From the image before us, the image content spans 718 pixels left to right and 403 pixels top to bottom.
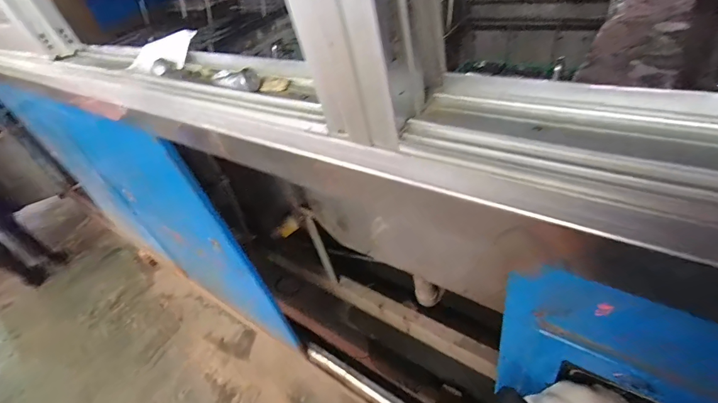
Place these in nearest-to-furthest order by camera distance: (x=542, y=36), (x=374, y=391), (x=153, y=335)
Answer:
(x=374, y=391), (x=542, y=36), (x=153, y=335)

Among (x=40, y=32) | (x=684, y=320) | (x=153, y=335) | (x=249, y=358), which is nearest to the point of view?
(x=684, y=320)

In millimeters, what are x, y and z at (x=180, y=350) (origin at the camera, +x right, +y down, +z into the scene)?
(-796, 667, 1638)

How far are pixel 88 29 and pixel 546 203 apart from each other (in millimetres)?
1257

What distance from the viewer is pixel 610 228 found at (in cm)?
23.5

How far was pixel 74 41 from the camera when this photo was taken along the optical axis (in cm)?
80.2

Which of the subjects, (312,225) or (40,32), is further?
(312,225)

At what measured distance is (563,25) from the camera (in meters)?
1.271

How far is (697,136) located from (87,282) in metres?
2.553

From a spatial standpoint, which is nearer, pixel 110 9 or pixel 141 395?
pixel 141 395

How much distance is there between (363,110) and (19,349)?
2410 mm

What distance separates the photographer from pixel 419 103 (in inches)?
12.54

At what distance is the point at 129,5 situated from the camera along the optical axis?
5.590 ft

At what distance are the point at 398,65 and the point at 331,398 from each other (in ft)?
4.488

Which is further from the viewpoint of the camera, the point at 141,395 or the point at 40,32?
the point at 141,395

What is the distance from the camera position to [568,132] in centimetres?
26.5

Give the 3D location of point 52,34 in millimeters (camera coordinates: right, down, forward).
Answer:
(-649, -353, 776)

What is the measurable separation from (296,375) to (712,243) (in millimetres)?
1482

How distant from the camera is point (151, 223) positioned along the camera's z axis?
1.325 meters

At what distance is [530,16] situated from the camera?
1371mm

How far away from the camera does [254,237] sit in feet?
5.002

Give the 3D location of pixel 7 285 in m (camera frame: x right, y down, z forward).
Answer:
(-2.017, 0.481, 2.102)

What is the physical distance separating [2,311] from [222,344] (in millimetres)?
1380
